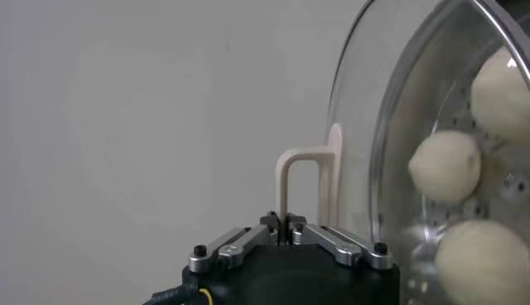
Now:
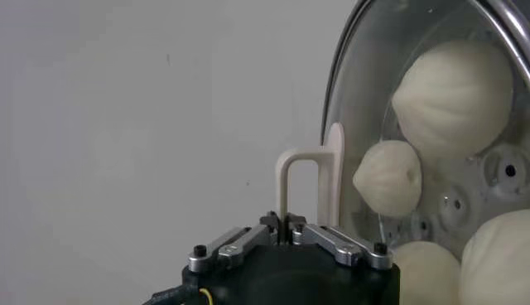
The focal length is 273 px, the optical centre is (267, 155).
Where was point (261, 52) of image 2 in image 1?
[317, 46]
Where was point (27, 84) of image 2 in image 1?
[100, 57]
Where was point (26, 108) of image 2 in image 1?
[95, 78]
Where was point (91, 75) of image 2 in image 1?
[157, 53]
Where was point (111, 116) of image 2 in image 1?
[170, 93]
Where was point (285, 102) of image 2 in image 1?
[333, 95]
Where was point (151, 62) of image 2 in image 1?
[214, 47]
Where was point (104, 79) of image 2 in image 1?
[169, 58]
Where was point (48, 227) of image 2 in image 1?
[99, 191]
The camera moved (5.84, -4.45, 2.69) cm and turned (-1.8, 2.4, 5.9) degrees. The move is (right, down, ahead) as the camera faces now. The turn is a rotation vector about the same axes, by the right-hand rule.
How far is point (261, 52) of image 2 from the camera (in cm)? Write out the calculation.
In image 1: (317, 46)
Lens distortion: small
Corrected for the turn = (317, 46) rotated by (1.8, -2.4, -5.9) degrees = (294, 33)
Disparity in x = 294 − 261 = 33 px
Pixels from centre = 294 − 267 = 27 px
Depth = (focal length × move right − pixels from centre × move ahead) ÷ disparity = (273 × 5.84 − 27 × 2.69) ÷ 33 = (1594.32 − 72.63) ÷ 33 = 1521.69 ÷ 33 = 46.1 cm
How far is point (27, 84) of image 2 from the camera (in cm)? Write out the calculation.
In image 1: (100, 57)
Lens distortion: small
Corrected for the turn = (100, 57) rotated by (1.8, -2.4, -5.9) degrees = (72, 63)
Disparity in x = 72 − 27 = 45 px
Pixels from centre = 72 − 267 = -195 px
Depth = (focal length × move right − pixels from centre × move ahead) ÷ disparity = (273 × 5.84 − (-195) × 2.69) ÷ 45 = (1594.32 − (-524.55)) ÷ 45 = 2118.87 ÷ 45 = 47.1 cm
